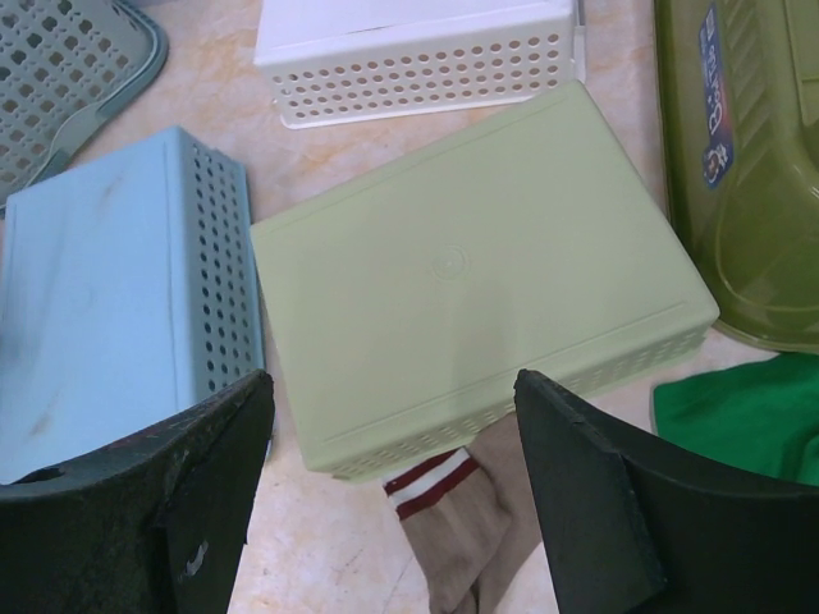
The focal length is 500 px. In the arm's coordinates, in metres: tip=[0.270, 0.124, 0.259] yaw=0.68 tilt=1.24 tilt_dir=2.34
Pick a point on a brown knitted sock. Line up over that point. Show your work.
Brown knitted sock: pixel (465, 505)
Where the gripper would land: (484, 448)
Offset right in the picture ~ -0.016 m
Offset up in the picture ~ -0.040 m
Picture right, in the arm's axes = (cos(yaw), sin(yaw)) = (cos(0.68), sin(0.68)) = (0.778, 0.629)
Picture up, in the arm's axes = (-sin(yaw), cos(yaw)) = (-0.629, 0.778)
Move = offset right * picture right + offset up * picture up = -0.016 * (0.778, 0.629) + (-0.040) * (-0.629, 0.778) = (0.013, -0.041) m
Goal = tip + move = (0.270, 0.124) + (0.013, -0.041) = (0.283, 0.083) m
Distance to move = sqrt(0.013**2 + (-0.041)**2) = 0.043 m
Lined up to begin with (within 0.02 m)? 0.043 >= 0.02, so no
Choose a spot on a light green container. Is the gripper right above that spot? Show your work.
Light green container: pixel (744, 198)
Where the gripper would land: (484, 448)
Offset right in the picture ~ 0.163 m
Offset up in the picture ~ 0.123 m
Picture right, in the arm's axes = (cos(yaw), sin(yaw)) = (cos(0.68), sin(0.68)) = (0.778, 0.629)
Picture up, in the arm's axes = (-sin(yaw), cos(yaw)) = (-0.629, 0.778)
Move = offset right * picture right + offset up * picture up = 0.163 * (0.778, 0.629) + 0.123 * (-0.629, 0.778) = (0.049, 0.198) m
Goal = tip + move = (0.270, 0.124) + (0.049, 0.198) = (0.319, 0.322) m
Distance to move = sqrt(0.049**2 + 0.198**2) = 0.204 m
Lined up (within 0.02 m)? 0.204 >= 0.02, so no
